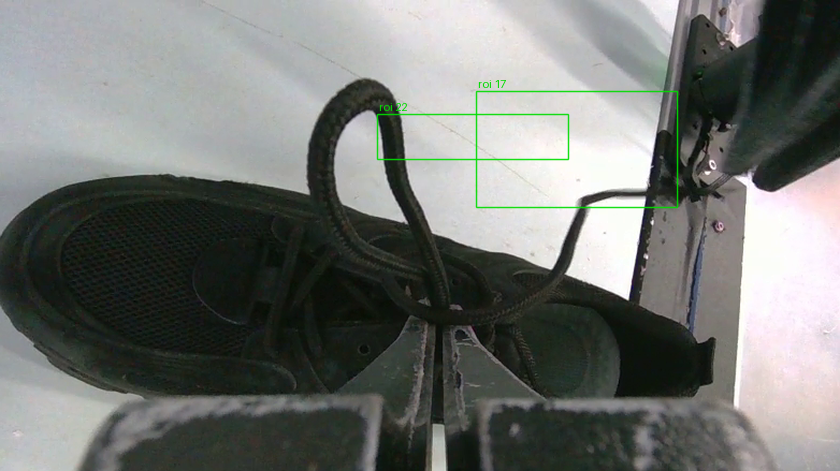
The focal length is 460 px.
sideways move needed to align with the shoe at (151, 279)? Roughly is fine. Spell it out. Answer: Left by nine centimetres
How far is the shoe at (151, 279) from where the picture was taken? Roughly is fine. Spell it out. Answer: Fifteen centimetres
